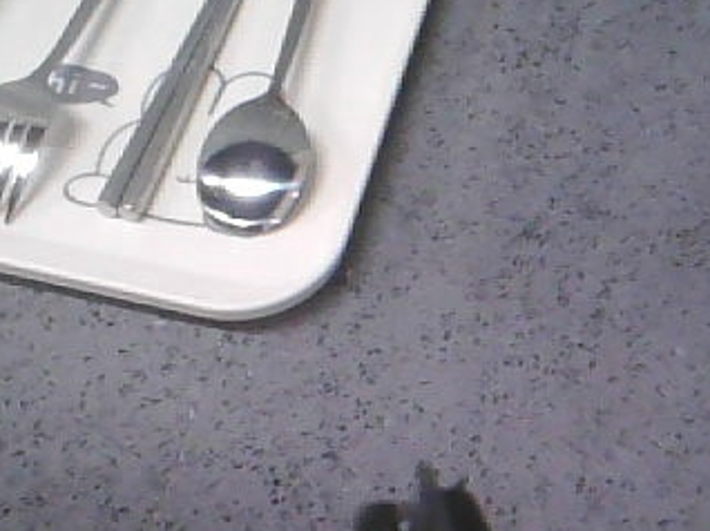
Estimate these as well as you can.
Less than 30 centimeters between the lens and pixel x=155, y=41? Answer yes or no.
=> No.
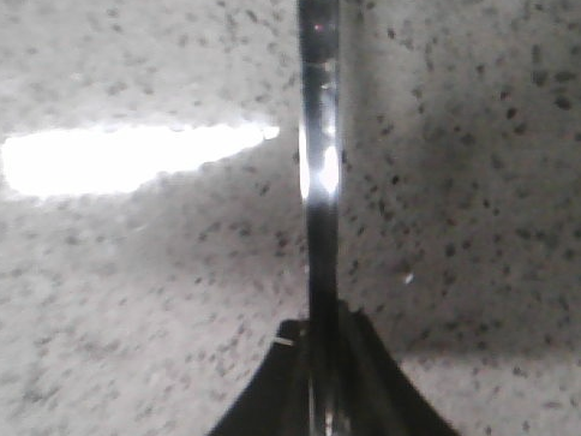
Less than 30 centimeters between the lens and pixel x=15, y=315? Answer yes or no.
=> Yes.
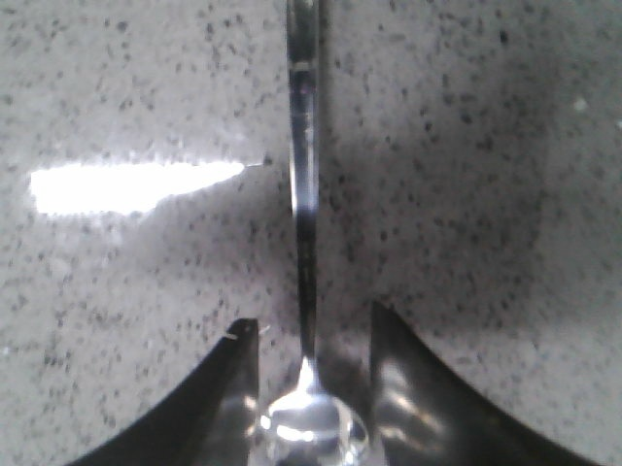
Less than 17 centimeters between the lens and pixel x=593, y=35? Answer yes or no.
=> Yes.
